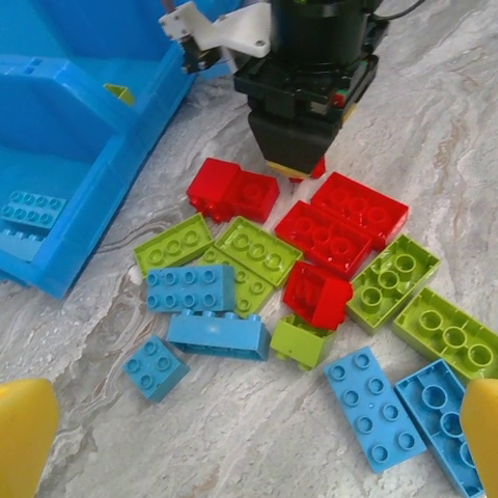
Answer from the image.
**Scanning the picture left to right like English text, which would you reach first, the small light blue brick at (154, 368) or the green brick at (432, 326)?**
the small light blue brick

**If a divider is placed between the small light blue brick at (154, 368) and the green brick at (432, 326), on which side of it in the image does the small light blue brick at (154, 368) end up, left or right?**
left

